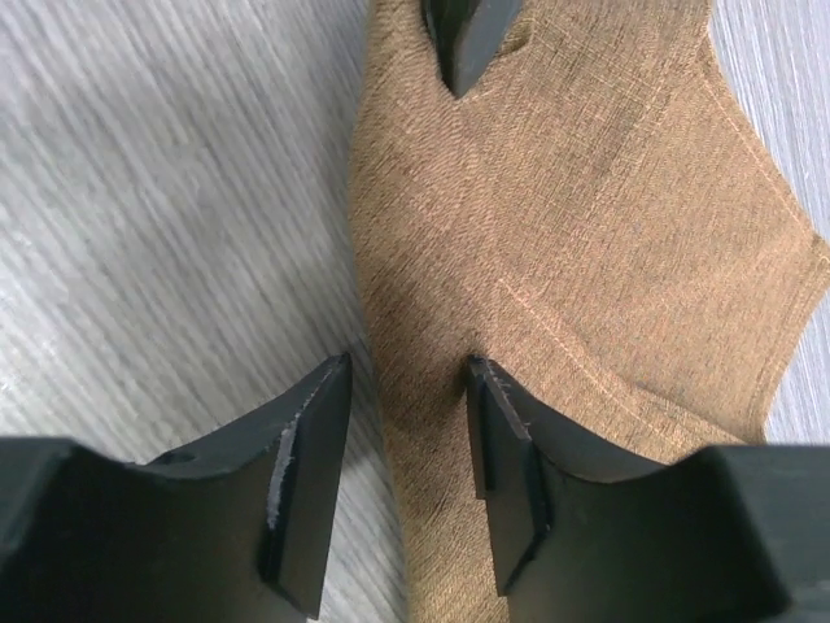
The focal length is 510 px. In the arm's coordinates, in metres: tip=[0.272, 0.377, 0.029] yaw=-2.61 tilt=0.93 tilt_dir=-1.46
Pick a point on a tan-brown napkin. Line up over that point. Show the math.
Tan-brown napkin: at (586, 223)
Spot straight below the gripper: (403, 370)
Error right in the image ≈ 0.079 m
Error up in the image ≈ 0.049 m
Image right, in the arm's axes = (cos(yaw), sin(yaw)) = (cos(-2.61), sin(-2.61)) = (-0.862, -0.507)
Image up, in the arm's axes = (-sin(yaw), cos(yaw)) = (0.507, -0.862)
Move = error right × image right + error up × image up = 0.079 × (-0.862, -0.507) + 0.049 × (0.507, -0.862) = (-0.043, -0.082) m
Goal = tip + move = (0.272, 0.377) + (-0.043, -0.082) = (0.229, 0.295) m
Length of the move = √((-0.043)² + (-0.082)²) = 0.093 m
Lined up before moving (within 0.02 m)? 0.093 ≥ 0.02, so no
